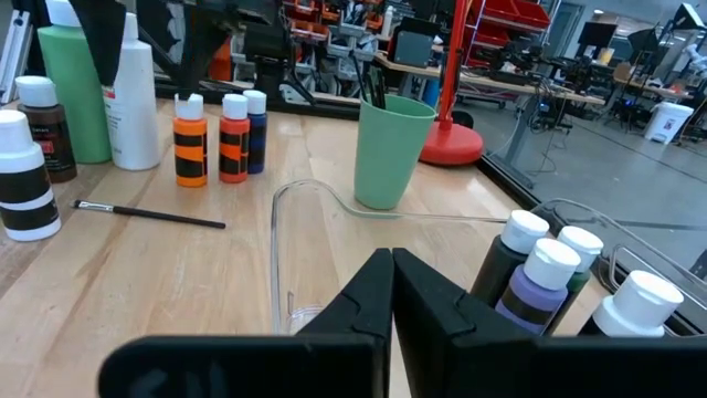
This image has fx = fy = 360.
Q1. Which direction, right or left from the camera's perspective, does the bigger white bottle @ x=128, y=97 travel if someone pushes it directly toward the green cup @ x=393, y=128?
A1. right

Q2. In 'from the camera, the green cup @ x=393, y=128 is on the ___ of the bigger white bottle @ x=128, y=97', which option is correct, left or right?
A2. right

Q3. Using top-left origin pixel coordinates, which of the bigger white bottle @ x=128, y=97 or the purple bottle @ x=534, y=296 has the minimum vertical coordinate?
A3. the bigger white bottle

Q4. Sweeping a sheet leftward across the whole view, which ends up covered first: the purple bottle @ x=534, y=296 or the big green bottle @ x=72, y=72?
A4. the purple bottle

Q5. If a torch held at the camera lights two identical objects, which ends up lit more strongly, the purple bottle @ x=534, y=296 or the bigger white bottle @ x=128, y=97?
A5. the purple bottle

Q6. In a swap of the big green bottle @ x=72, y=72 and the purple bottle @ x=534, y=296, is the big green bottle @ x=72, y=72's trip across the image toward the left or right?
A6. right

